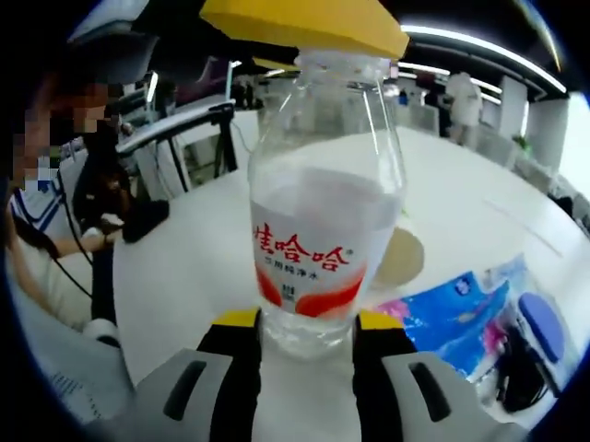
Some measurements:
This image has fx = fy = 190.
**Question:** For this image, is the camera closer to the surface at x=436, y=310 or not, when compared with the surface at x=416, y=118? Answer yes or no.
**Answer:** yes

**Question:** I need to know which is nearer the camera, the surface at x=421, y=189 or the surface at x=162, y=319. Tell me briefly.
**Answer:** Closer: the surface at x=162, y=319

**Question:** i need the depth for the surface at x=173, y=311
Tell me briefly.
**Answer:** Approximately 14.2 cm.

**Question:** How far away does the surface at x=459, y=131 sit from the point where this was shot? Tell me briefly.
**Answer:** 154.1 cm.

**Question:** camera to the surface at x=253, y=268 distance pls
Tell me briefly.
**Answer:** Looks like 18.7 cm.

